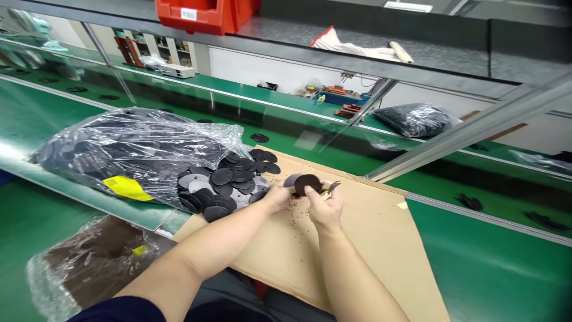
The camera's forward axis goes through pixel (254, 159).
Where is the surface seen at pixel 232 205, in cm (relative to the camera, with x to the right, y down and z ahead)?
(-5.4, 15.2, 35.2)

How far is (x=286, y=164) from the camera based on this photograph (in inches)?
20.50

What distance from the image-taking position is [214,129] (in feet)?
1.26

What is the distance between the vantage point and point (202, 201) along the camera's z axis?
331mm

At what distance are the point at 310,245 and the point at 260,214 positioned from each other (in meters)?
0.15

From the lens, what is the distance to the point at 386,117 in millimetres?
984

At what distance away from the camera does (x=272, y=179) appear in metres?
0.46

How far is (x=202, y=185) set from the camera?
0.36 meters

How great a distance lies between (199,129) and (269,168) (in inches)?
10.54

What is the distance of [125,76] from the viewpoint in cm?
124.0

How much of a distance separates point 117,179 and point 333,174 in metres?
0.61

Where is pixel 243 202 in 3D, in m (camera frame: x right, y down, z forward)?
(-0.027, 0.147, 0.371)

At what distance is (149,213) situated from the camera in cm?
35.1

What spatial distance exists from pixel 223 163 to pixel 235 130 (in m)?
0.14

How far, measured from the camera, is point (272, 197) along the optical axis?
33.6 cm

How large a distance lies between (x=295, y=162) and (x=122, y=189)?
0.50 m

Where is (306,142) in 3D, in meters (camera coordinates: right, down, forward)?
(0.590, -0.260, 1.584)
